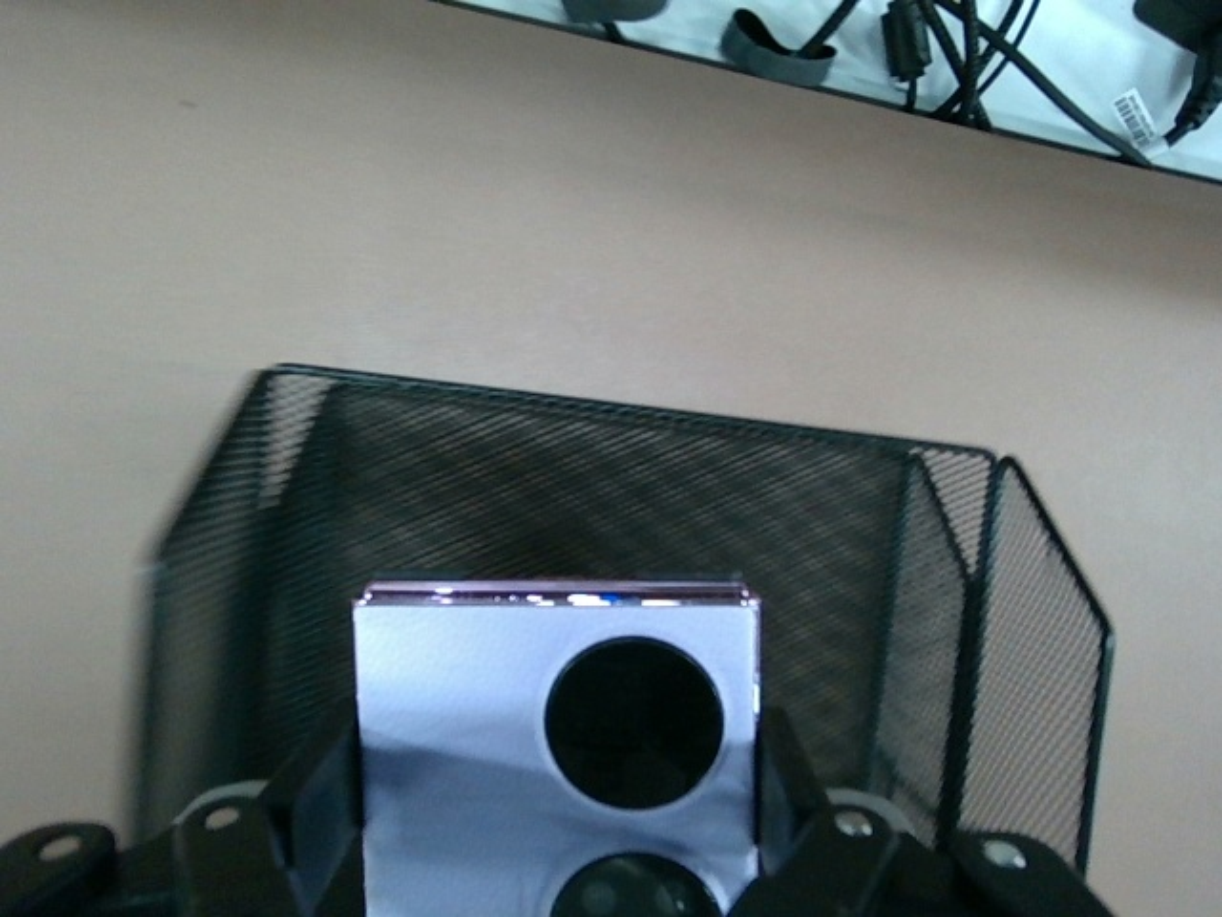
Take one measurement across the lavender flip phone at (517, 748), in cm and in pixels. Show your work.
True size ≈ 7.3 cm
Opposite edges: (361, 748), (753, 748)
Size in pixels = 753 - 361 = 392 px
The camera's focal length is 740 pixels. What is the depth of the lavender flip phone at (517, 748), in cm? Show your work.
Distance = focal length × true size / size in pixels = 740 × 7.3 / 392 = 13.8 cm
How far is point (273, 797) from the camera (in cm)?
11.7
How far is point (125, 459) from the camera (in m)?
0.281
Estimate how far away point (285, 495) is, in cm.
25.8
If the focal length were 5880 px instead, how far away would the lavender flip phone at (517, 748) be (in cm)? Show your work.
Distance = focal length × true size / size in pixels = 5880 × 7.3 / 392 = 109.5 cm
